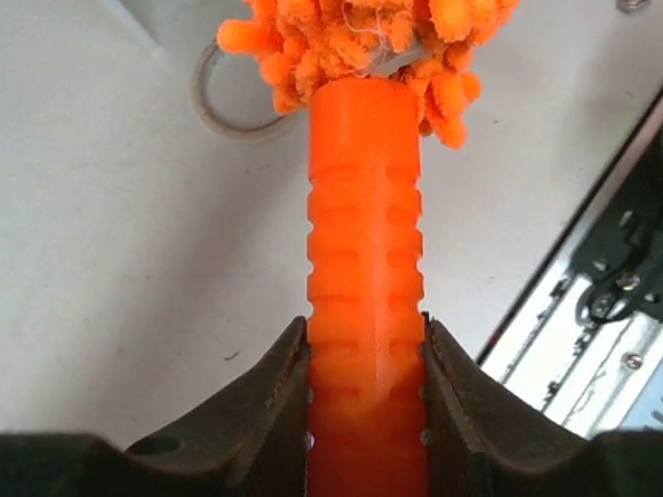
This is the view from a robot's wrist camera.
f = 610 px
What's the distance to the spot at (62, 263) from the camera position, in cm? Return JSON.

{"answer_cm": 45.8}

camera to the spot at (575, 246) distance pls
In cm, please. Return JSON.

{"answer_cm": 38.8}

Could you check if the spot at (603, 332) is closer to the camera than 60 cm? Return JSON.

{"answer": true}

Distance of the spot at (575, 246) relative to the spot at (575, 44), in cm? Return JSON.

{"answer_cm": 14.4}

